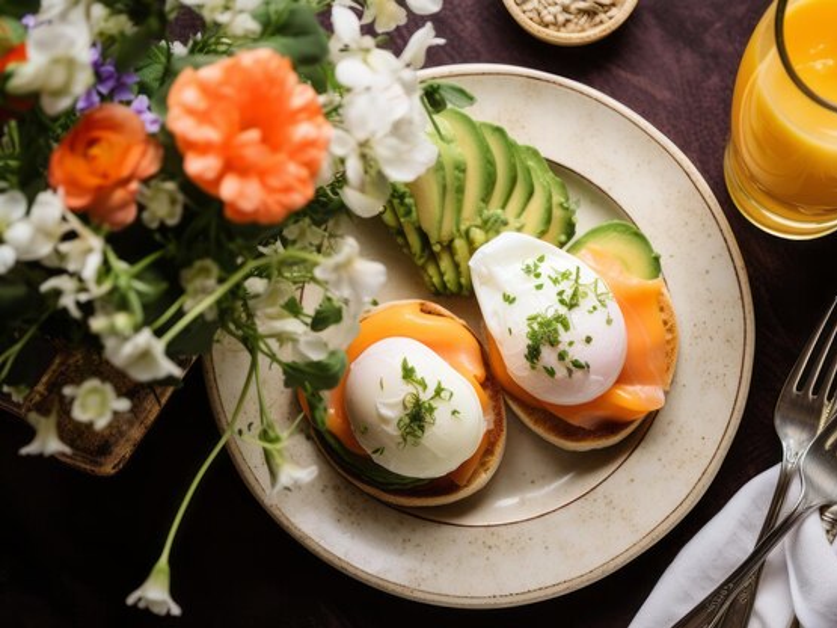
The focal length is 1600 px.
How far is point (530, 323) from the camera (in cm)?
74.3
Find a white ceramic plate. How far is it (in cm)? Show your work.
Location: (536, 477)
Edge pixels: (413, 595), (685, 160)
Apparent size = sqrt((685 - 413)^2 + (595 - 160)^2) = 513 px
Real size ≈ 24.7 cm
Distance = focal length * real size / apparent size = 1600 * 24.7 / 513 = 77.0 cm
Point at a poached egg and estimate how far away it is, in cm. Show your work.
Location: (549, 319)
Edge pixels: (492, 239), (602, 393)
Apparent size = sqrt((602 - 492)^2 + (393 - 239)^2) = 189 px
Real size ≈ 8.8 cm
Distance = focal length * real size / apparent size = 1600 * 8.8 / 189 = 74.5 cm
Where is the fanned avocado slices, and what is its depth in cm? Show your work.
Location: (475, 200)
Edge pixels: (398, 242), (546, 160)
Apparent size = sqrt((546 - 398)^2 + (242 - 160)^2) = 169 px
Real size ≈ 8.0 cm
Distance = focal length * real size / apparent size = 1600 * 8.0 / 169 = 75.7 cm
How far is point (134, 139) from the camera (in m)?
0.52
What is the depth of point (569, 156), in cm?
78.5
